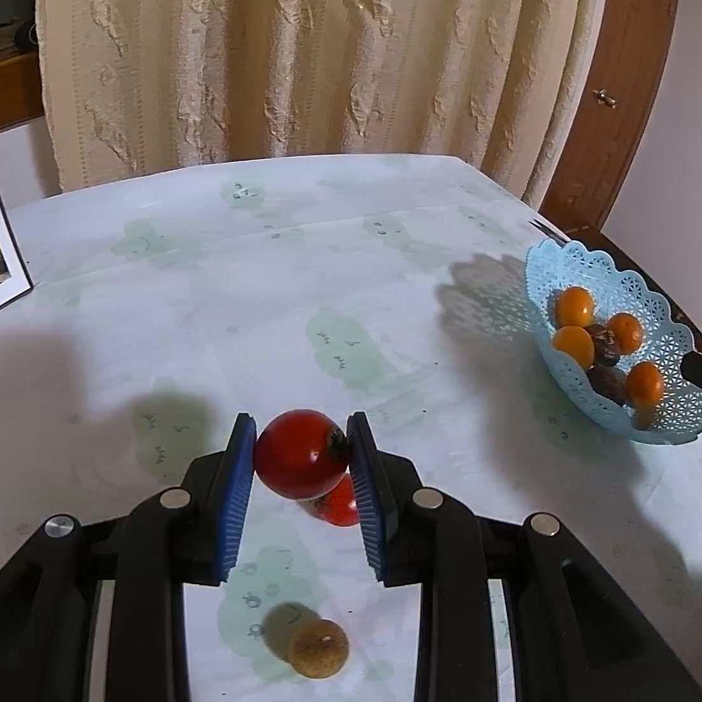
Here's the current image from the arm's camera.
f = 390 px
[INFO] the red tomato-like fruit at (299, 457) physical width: 2.8 centimetres
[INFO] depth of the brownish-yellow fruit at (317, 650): 11.5 centimetres
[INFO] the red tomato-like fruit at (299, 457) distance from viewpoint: 11.3 centimetres
